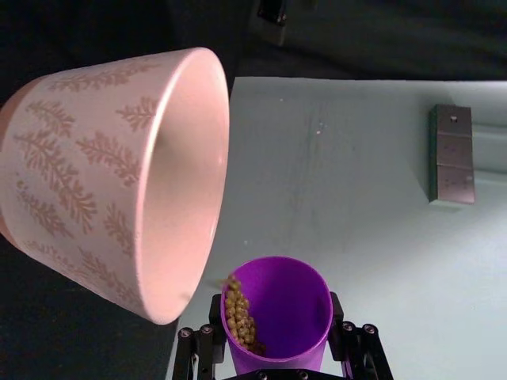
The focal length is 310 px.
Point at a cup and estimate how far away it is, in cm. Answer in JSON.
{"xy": [113, 153], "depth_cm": 9.8}
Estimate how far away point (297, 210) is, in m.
0.77
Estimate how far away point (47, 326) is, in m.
0.18
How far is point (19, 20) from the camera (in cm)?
12.8
